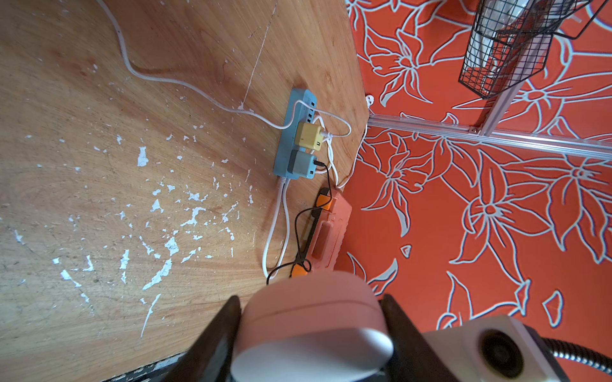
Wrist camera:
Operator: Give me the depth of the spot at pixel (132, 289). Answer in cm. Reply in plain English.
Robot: Somewhere near 24.3 cm.
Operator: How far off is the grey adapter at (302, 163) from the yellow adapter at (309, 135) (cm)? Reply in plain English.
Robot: About 4.8 cm.
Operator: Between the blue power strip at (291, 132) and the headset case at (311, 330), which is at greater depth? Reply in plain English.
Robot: Looks like the blue power strip.
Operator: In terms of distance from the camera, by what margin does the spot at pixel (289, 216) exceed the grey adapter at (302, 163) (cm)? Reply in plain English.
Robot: Something like 12.3 cm.
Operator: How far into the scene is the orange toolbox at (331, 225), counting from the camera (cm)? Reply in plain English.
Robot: Maybe 60.5 cm.
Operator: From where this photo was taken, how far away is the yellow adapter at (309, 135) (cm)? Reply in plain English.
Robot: 37.7 cm from the camera.
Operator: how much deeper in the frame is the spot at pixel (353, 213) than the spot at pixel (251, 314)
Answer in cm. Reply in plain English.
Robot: That's about 77.3 cm.
